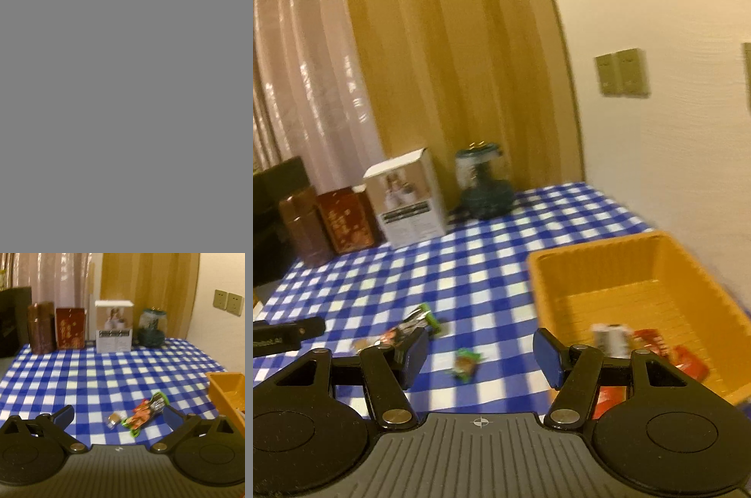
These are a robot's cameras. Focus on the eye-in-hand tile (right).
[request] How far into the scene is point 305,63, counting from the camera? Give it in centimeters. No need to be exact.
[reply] 104 centimeters
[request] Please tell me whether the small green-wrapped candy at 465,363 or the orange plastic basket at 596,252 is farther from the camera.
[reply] the orange plastic basket
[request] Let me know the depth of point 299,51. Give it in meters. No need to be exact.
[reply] 0.99 meters
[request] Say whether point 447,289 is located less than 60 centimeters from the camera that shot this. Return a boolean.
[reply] true
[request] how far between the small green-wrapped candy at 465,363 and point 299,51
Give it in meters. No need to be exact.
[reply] 1.76 meters
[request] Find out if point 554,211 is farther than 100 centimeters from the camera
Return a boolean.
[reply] false
